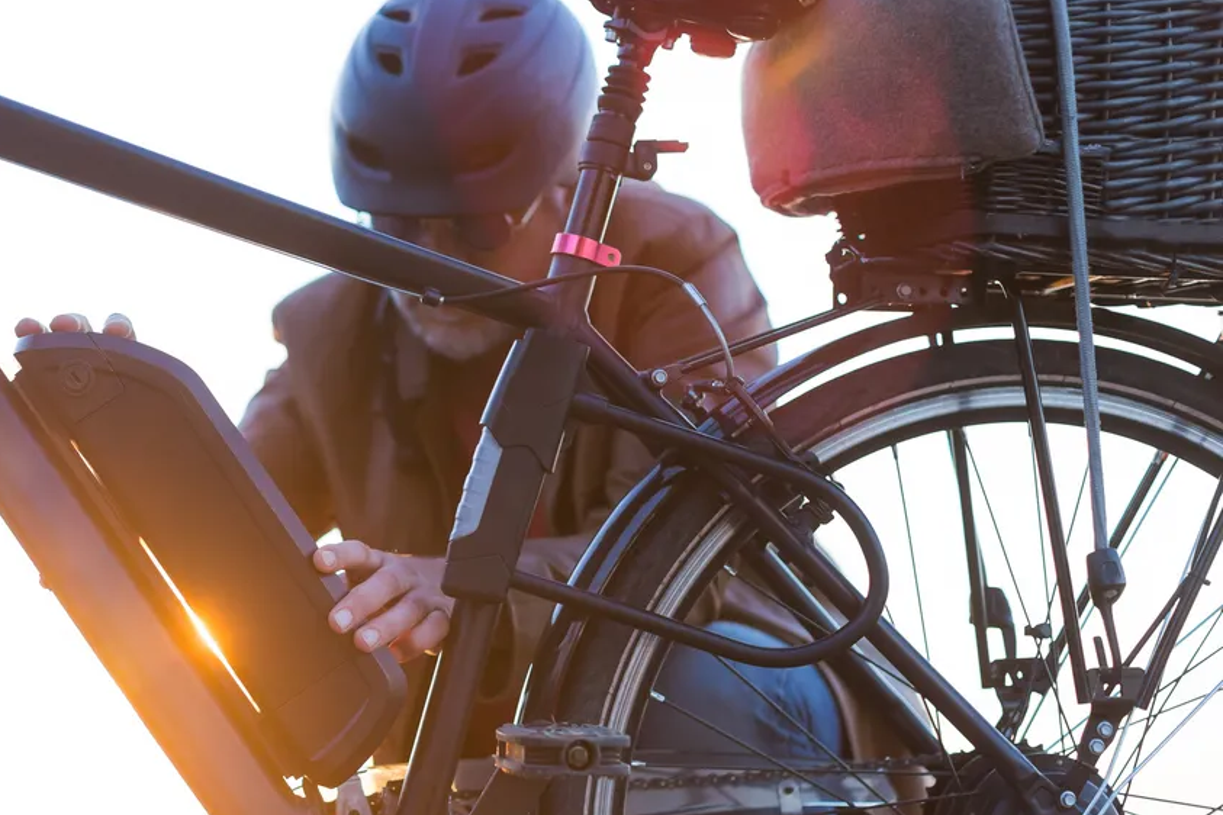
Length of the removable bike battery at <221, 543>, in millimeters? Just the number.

337

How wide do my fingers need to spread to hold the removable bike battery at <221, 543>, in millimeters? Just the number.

88

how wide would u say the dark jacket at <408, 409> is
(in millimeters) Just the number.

434

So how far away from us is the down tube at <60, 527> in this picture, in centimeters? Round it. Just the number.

142

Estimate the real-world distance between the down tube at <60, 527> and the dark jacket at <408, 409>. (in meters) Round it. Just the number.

0.51

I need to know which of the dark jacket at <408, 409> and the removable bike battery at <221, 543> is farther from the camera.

dark jacket

